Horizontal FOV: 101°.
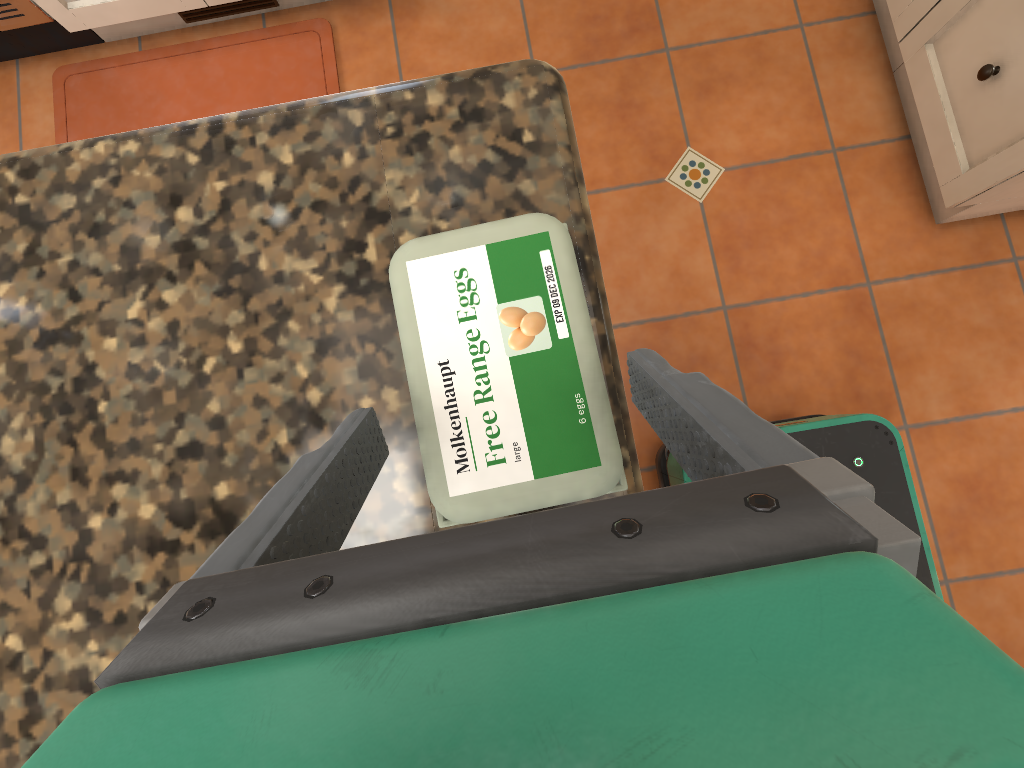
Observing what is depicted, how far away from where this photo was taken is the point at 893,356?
3.789 feet

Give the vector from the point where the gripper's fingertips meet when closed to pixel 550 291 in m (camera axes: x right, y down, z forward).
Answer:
(0.022, -0.054, 0.019)

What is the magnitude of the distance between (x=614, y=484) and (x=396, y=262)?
0.156 metres

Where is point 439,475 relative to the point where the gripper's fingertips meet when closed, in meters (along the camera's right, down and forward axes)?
(-0.030, 0.034, 0.013)

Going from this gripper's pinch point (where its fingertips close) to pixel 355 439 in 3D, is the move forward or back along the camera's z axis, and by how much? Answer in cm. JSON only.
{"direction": "back", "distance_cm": 2.6}

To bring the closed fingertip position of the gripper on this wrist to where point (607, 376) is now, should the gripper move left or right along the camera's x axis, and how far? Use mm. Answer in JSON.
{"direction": "right", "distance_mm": 65}

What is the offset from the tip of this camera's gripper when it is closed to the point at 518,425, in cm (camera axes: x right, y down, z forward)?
(0.7, 1.1, 1.3)

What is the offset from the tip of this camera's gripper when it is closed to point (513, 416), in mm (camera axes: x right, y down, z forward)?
(4, 6, 14)

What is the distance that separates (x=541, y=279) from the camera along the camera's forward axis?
0.673 ft

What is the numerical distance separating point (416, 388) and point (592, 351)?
86 mm

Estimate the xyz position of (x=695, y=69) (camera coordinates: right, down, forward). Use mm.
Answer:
(547, -938, 1261)

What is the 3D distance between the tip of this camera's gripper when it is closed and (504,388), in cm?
1.7

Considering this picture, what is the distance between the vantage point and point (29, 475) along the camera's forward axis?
10.92 inches

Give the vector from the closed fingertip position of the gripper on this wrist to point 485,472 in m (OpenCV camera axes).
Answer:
(-0.009, 0.032, 0.012)

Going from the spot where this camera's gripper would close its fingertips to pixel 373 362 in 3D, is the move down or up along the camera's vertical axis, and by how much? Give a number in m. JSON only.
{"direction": "up", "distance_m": 0.023}

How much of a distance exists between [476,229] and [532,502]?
0.136 metres

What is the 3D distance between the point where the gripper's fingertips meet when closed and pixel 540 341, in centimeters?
3.8

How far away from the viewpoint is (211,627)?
65mm

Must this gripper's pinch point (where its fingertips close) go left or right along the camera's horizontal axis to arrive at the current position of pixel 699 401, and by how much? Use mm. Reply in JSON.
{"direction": "right", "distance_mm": 57}

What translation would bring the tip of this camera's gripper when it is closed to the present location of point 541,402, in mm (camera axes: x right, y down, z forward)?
(18, 0, 14)
